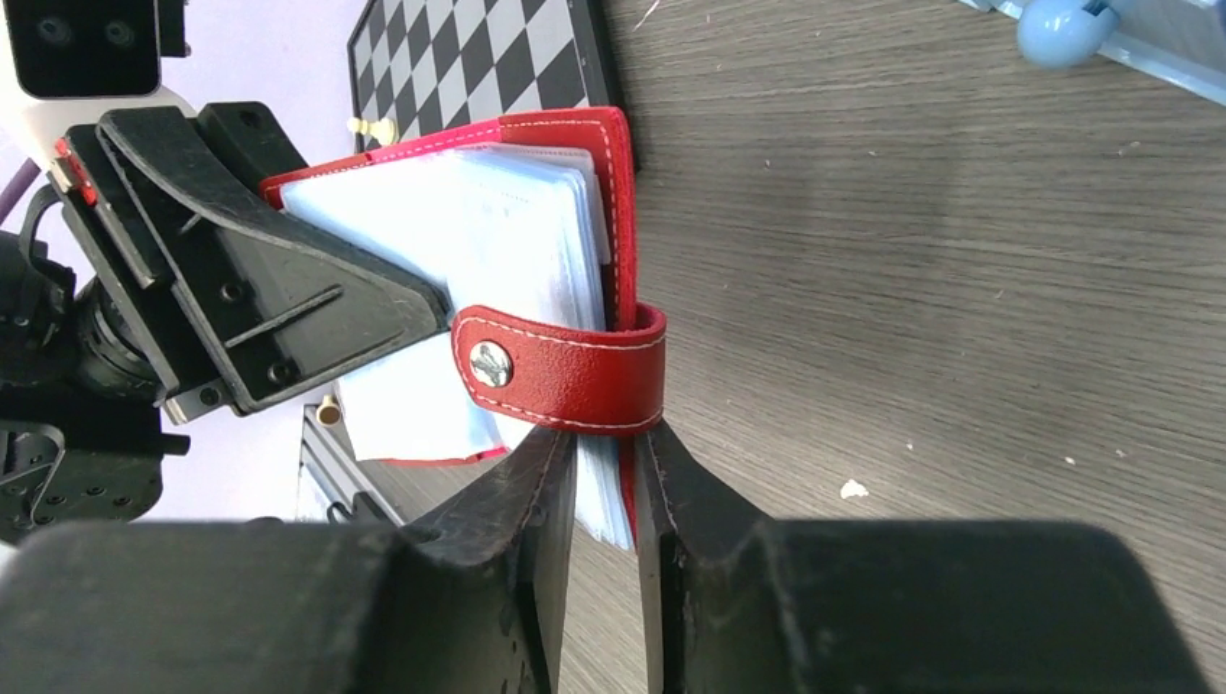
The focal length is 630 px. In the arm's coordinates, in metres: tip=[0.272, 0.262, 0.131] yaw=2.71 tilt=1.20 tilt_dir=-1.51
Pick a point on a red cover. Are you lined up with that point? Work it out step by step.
Red cover: at (584, 386)
Going straight down, the gripper lands at: (857, 414)
Offset right in the picture ≈ 0.021 m, ignoring height (the point only appears left of the landing spot because of the viewpoint)
Offset up in the picture ≈ 0.007 m
Picture right, in the arm's axes = (cos(yaw), sin(yaw)) = (cos(2.71), sin(2.71)) = (-0.908, 0.418)
Picture up, in the arm's axes = (-sin(yaw), cos(yaw)) = (-0.418, -0.908)
Move = offset right * picture right + offset up * picture up = 0.021 * (-0.908, 0.418) + 0.007 * (-0.418, -0.908) = (-0.022, 0.002) m
New position = tip + move = (0.272, 0.262) + (-0.022, 0.002) = (0.250, 0.264) m
Distance to move = sqrt((-0.022)^2 + 0.002^2) = 0.022 m
Lined up (within 0.02 m)? 0.022 >= 0.02, so no
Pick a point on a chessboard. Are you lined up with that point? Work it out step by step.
Chessboard: at (457, 61)
Going straight down, the gripper lands at: (857, 414)
Offset right in the picture ≈ -0.256 m
Offset up in the picture ≈ 0.228 m
Picture right, in the arm's axes = (cos(yaw), sin(yaw)) = (cos(2.71), sin(2.71)) = (-0.908, 0.418)
Picture up, in the arm's axes = (-sin(yaw), cos(yaw)) = (-0.418, -0.908)
Move = offset right * picture right + offset up * picture up = -0.256 * (-0.908, 0.418) + 0.228 * (-0.418, -0.908) = (0.137, -0.314) m
New position = tip + move = (0.272, 0.262) + (0.137, -0.314) = (0.409, -0.052) m
Distance to move = sqrt(0.137^2 + (-0.314)^2) = 0.343 m
Lined up (within 0.02 m)? 0.343 >= 0.02, so no
